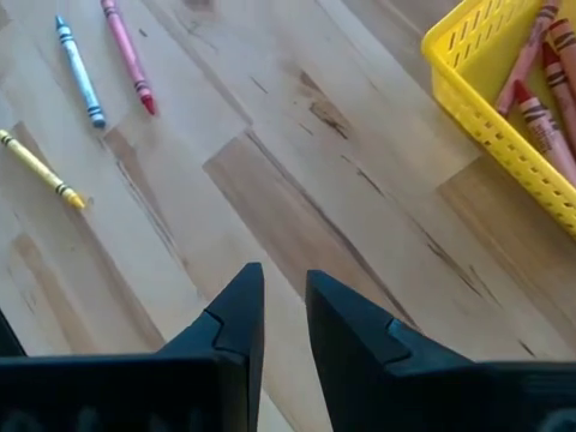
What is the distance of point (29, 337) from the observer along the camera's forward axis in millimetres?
261

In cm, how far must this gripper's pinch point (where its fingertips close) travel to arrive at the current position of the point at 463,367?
6.9

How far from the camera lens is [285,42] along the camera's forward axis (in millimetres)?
247

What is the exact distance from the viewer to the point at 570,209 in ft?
0.608

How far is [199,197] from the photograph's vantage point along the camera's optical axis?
0.816ft

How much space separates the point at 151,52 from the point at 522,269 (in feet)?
0.870

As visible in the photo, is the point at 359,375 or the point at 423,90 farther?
the point at 423,90

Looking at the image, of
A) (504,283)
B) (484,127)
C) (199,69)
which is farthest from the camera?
(199,69)

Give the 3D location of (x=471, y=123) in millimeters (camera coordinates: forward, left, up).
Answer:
(208, -94, 48)

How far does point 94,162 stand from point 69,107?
0.047 metres

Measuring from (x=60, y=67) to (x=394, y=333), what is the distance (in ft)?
0.987

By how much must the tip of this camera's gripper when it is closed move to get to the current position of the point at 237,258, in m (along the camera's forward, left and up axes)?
(0.133, 0.034, -0.008)

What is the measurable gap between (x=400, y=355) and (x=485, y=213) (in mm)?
187

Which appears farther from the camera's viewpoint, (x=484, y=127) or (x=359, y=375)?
(x=484, y=127)

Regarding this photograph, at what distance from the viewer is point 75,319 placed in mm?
256

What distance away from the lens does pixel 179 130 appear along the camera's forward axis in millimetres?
254

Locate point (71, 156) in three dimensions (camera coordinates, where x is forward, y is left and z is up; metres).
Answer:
(0.264, 0.154, 0.042)

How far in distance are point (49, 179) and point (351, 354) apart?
26.4cm

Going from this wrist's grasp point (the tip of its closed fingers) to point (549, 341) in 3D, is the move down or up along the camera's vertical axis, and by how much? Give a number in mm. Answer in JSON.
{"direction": "down", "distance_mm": 48}

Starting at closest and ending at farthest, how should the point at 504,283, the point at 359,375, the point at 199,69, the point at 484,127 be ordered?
the point at 359,375 < the point at 484,127 < the point at 504,283 < the point at 199,69

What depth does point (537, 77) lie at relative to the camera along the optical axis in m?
0.221

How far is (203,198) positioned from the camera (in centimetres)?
24.8

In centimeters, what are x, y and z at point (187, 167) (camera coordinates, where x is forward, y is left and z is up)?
(25.1, 6.6, 3.2)

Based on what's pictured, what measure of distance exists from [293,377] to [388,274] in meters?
0.084

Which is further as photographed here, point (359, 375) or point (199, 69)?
point (199, 69)

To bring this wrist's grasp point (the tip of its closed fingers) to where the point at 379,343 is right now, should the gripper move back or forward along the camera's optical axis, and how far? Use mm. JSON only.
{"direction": "back", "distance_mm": 43}

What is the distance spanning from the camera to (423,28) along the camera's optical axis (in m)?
0.235
